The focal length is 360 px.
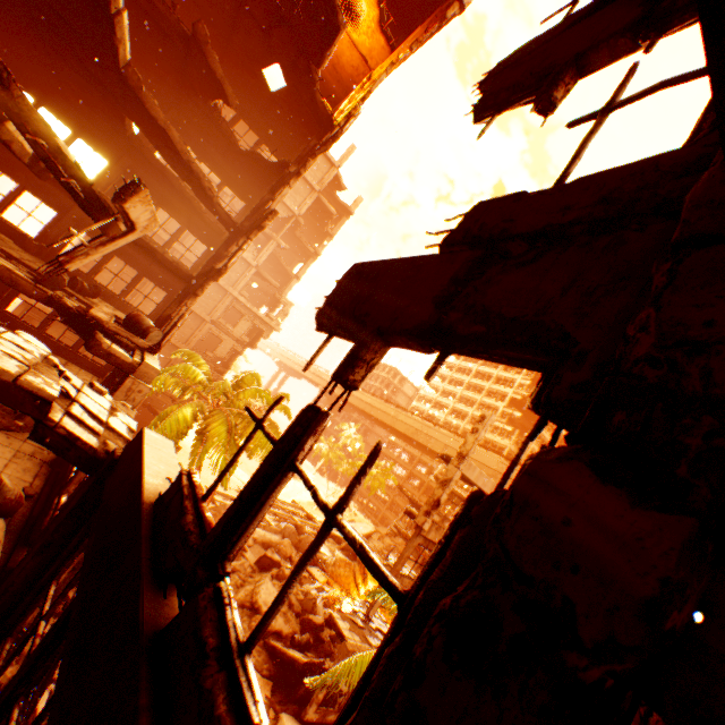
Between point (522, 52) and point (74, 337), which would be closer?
point (522, 52)

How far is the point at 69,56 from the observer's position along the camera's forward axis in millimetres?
10578

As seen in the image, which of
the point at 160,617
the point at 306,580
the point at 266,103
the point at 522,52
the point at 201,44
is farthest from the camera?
the point at 306,580

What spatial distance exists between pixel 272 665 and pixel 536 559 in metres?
21.6

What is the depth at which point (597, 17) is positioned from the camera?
307 cm

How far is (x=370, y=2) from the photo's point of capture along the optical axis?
1338 centimetres

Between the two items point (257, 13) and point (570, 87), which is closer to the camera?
point (570, 87)

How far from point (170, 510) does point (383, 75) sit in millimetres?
16780

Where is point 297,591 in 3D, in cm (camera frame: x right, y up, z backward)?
(-396, -1393, -2202)

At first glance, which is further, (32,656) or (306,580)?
(306,580)

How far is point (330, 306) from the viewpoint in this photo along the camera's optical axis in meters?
3.24

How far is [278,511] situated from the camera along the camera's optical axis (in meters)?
37.6

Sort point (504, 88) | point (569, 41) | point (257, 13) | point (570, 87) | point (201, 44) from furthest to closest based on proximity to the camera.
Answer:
point (257, 13) > point (201, 44) > point (504, 88) > point (569, 41) > point (570, 87)

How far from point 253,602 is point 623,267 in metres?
23.1

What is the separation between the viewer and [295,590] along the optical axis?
22.0 metres

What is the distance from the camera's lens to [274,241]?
32562 mm

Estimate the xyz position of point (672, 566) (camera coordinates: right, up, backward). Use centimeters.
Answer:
(61, -40, -71)

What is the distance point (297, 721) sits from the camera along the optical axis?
47.5 feet

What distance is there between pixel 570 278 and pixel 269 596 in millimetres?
23277

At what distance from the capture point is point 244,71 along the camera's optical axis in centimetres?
1603

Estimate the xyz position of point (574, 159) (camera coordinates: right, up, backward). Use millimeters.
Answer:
(1322, 1265, -2256)

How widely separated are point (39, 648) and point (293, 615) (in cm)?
2067

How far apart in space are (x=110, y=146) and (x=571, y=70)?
18894 mm
